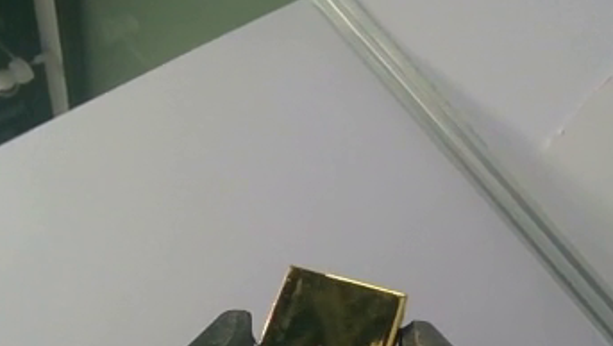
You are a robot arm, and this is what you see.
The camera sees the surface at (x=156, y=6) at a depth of 2.74 m.
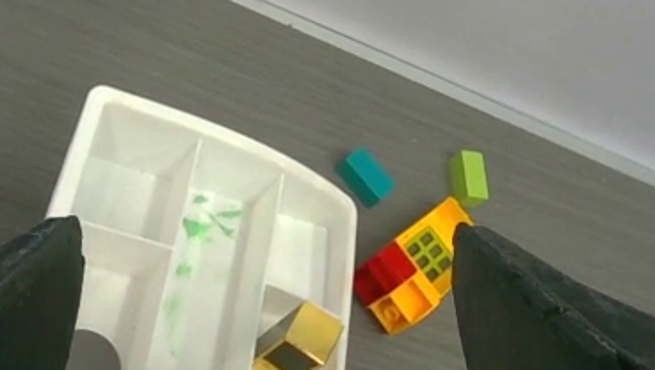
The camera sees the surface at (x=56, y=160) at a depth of 0.63 m.
